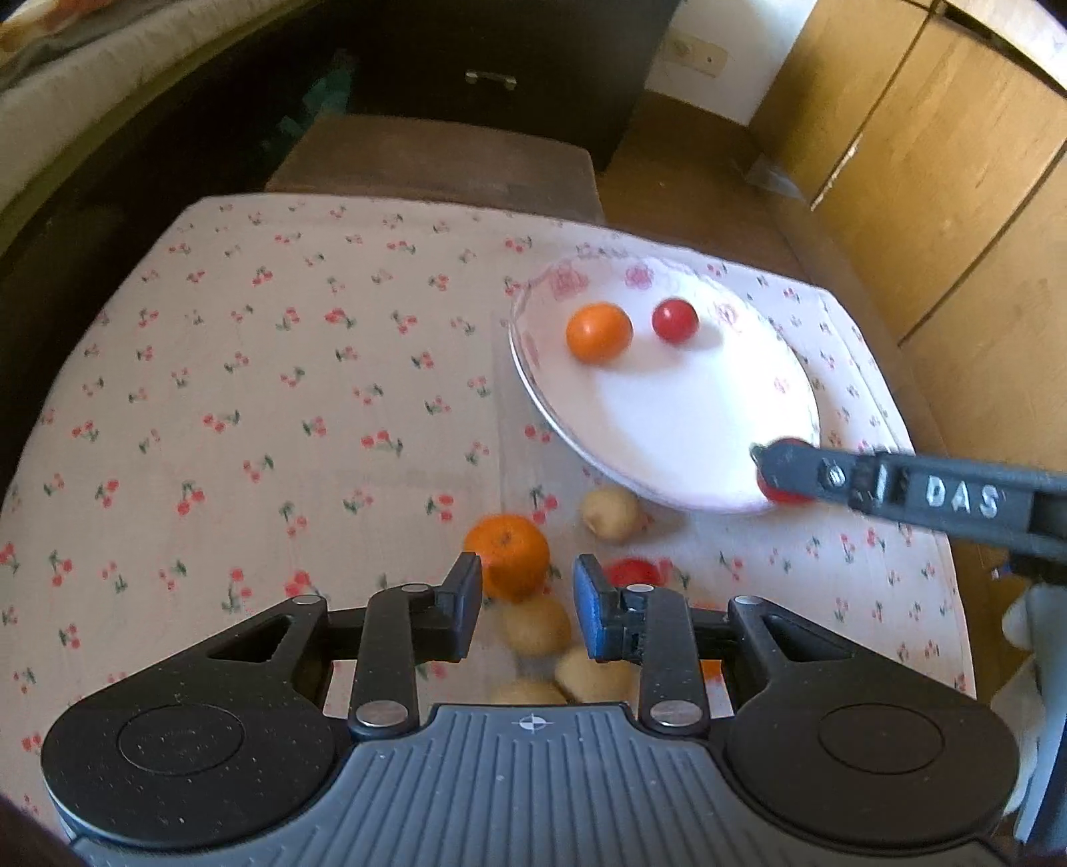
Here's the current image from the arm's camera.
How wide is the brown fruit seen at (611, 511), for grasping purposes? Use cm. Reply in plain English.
The width across the brown fruit seen at (611, 511) works out to 2.6 centimetres.
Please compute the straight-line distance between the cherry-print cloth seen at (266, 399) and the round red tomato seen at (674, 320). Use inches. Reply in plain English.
The straight-line distance between the cherry-print cloth seen at (266, 399) and the round red tomato seen at (674, 320) is 9.2 inches.
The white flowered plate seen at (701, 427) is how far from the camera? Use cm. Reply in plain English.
From the viewpoint of this photo, the white flowered plate seen at (701, 427) is 27.2 centimetres away.
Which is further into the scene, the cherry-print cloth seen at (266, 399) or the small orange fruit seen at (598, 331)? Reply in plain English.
Looking at the cherry-print cloth seen at (266, 399) and the small orange fruit seen at (598, 331), the one further back is the small orange fruit.
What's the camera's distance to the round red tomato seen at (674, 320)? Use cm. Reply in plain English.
Along the camera's viewing axis, the round red tomato seen at (674, 320) is 28.8 centimetres out.
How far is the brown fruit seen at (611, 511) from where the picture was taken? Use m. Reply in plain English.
Measured from the camera, the brown fruit seen at (611, 511) is 0.212 metres away.
